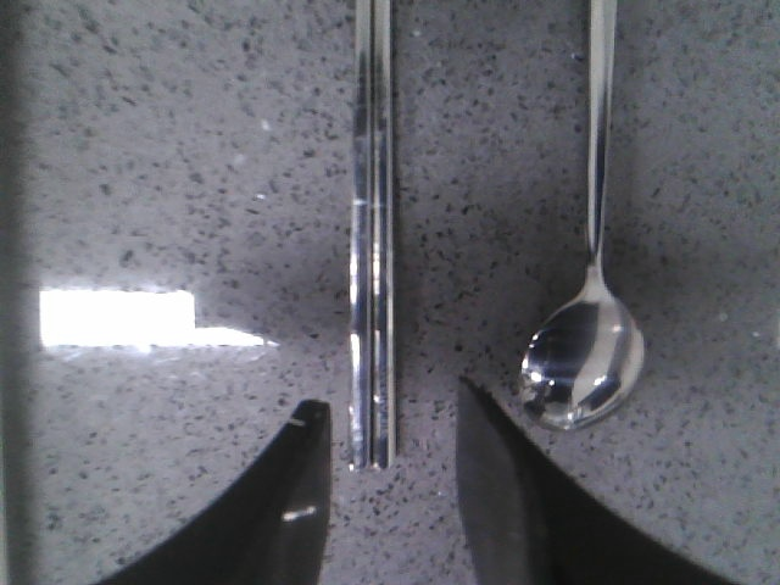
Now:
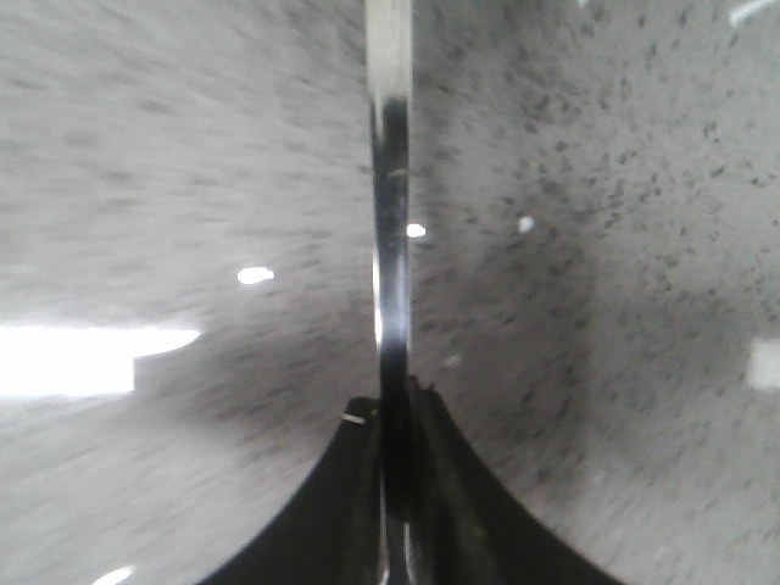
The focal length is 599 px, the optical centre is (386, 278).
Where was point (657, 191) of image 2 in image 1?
[770, 15]
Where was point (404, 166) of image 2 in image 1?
moved
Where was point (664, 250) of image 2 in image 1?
[775, 66]
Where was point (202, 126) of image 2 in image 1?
out of view
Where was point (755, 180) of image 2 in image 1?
out of view
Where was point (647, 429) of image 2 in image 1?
[755, 222]
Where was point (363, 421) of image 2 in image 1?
on the gripper
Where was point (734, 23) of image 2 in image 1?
out of view
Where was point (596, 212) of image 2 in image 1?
[721, 31]
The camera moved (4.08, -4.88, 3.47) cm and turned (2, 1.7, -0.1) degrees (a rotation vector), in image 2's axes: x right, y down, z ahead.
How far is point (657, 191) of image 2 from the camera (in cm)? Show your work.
Same point in image 1: (770, 15)
Lens distortion: small
With the camera's turn undone = (770, 15) rotated by (-2, -1.7, 0.1) degrees = (741, 45)
Shift in y = 45 − 191 = -146 px
Pixels from centre = 45 − 278 = -233 px
Depth = (focal length × move down − pixels from centre × move ahead) / shift = (599 × (-4.88) − (-233) × 3.47) / (-146) = (-2923.12 − (-808.51)) / (-146) = -2114.61 / (-146) = 14.5 cm
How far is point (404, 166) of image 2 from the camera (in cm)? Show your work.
Same point in image 1: it moved, so can't triangulate
Estimated depth ≈ 8.4 cm
